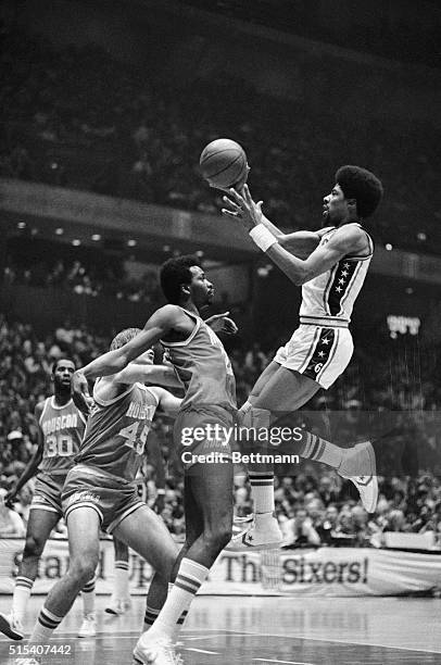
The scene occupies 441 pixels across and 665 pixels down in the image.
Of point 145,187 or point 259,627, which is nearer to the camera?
point 259,627

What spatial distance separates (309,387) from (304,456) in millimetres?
489

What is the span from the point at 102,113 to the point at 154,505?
470 inches

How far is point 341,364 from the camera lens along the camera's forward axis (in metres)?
6.47

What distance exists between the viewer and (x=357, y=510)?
16.1 meters

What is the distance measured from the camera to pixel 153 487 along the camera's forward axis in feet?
47.7

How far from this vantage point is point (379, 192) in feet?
21.0

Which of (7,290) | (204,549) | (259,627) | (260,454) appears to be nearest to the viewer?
(204,549)

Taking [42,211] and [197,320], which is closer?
[197,320]

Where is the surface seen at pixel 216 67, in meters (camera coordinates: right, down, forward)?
(-0.09, -6.13, 24.19)

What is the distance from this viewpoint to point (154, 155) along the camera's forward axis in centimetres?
2366

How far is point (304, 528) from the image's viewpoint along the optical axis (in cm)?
1505

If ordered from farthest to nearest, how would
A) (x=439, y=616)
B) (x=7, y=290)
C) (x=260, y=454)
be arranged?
(x=7, y=290), (x=439, y=616), (x=260, y=454)

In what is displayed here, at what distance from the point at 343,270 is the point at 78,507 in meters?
2.13

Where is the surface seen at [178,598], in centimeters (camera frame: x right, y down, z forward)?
(-22, 141, 555)

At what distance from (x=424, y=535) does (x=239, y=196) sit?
10630mm

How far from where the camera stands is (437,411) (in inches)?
790

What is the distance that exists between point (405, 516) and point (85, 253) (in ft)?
31.7

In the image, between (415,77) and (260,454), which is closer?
(260,454)

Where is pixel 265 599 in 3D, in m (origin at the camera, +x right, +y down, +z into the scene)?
(0.62, 3.64, 14.23)

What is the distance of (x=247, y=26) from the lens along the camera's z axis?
22.7 m

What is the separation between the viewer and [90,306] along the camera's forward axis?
71.2 feet

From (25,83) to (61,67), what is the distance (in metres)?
1.09
